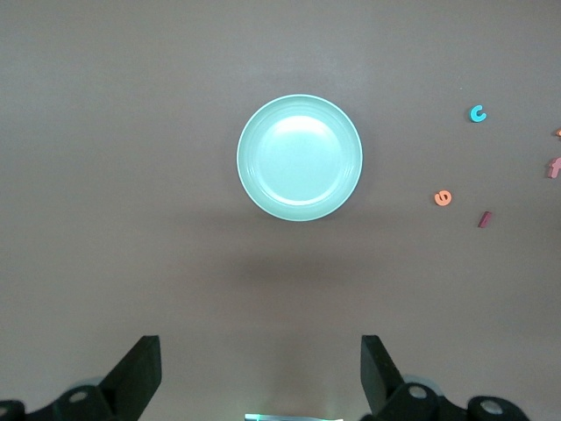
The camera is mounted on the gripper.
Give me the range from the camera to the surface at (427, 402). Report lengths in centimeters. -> Around 9.9 cm.
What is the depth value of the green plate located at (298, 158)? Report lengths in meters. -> Around 0.554 m.
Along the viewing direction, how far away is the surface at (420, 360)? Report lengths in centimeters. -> Around 62.4 cm.
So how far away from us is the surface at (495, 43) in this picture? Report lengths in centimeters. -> Around 50.9 cm.
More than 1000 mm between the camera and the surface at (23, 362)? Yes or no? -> No.
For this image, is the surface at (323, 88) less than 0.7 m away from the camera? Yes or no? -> Yes.
